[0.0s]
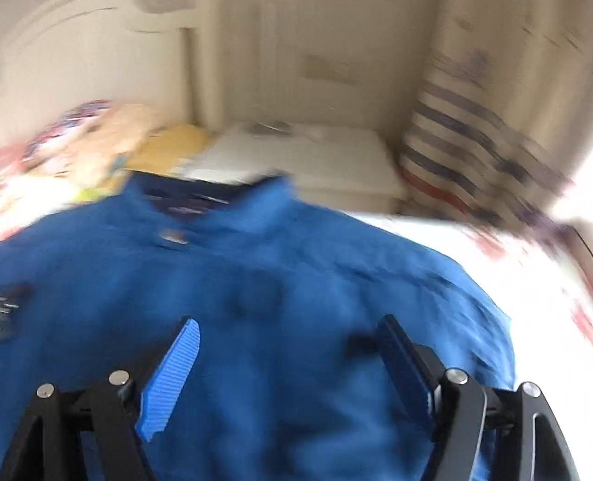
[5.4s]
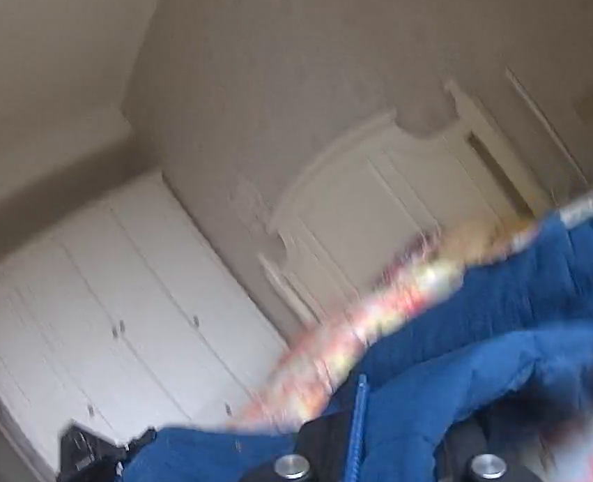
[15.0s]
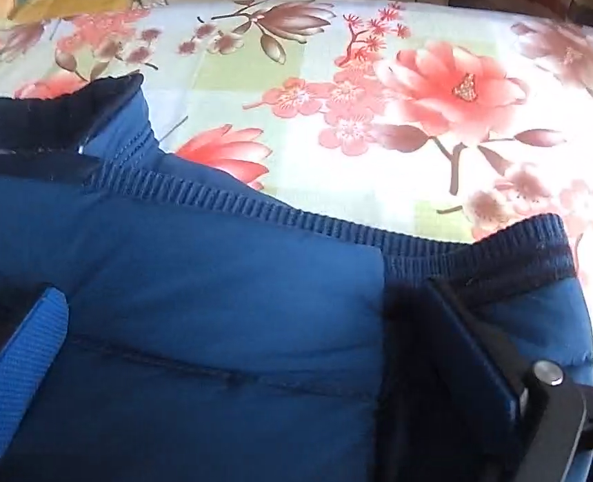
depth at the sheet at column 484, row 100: 204mm.
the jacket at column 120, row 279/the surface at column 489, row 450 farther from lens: The jacket at column 120, row 279.
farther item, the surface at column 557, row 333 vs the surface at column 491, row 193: The surface at column 491, row 193.
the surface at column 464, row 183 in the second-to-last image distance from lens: 1562mm.
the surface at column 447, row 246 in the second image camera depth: 1504mm.
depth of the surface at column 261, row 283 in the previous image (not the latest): 2795mm.
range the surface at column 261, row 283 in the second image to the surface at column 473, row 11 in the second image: 2044mm.
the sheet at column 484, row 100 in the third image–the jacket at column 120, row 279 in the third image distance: 195mm.
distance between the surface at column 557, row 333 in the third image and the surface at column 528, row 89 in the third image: 165mm.
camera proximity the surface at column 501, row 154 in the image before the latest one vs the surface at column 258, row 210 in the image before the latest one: The surface at column 501, row 154 in the image before the latest one.
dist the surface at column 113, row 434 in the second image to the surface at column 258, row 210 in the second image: 1578mm.
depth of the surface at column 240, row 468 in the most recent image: 93mm.
